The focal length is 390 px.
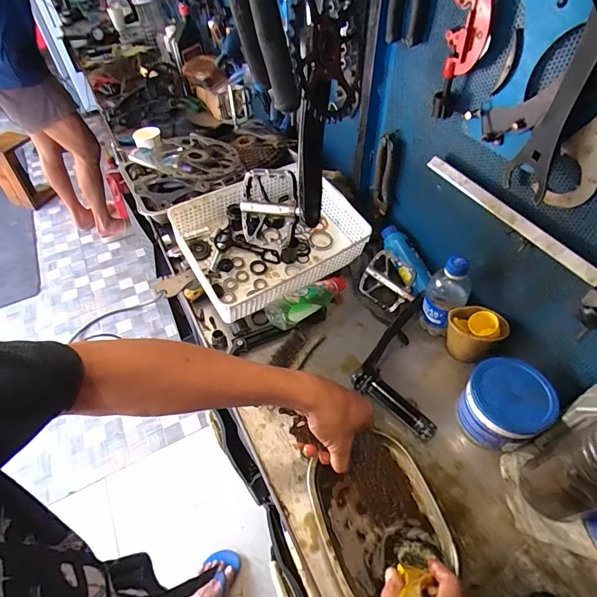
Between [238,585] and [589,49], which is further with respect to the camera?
[238,585]

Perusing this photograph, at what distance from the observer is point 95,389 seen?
36.4cm

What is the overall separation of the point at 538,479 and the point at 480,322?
0.215 meters

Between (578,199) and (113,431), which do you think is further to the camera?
(113,431)

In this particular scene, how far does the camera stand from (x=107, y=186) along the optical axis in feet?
7.172

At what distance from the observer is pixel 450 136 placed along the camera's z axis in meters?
0.557

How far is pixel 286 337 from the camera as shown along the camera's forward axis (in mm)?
684

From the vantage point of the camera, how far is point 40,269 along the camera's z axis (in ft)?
6.472

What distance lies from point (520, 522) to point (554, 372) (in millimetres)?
203

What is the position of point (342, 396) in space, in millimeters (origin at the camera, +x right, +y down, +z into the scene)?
(50, 112, 458)

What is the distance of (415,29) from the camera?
52.5 cm

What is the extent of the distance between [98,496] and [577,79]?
62.77 inches

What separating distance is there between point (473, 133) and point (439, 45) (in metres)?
0.136

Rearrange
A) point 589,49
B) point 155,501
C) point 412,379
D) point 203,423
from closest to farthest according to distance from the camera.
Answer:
point 589,49
point 412,379
point 155,501
point 203,423

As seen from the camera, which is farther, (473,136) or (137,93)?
(137,93)

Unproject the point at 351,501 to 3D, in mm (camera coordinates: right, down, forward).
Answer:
(69, 269, 535)

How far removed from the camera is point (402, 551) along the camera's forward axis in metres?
0.491

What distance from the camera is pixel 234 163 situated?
886mm

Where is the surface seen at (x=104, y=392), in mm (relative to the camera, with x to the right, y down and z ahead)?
(-185, 89, 369)

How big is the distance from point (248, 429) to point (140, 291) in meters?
1.461

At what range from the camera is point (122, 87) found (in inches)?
51.80

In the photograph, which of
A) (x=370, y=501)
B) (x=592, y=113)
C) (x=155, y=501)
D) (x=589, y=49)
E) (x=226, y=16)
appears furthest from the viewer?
(x=155, y=501)

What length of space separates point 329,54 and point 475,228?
0.352m
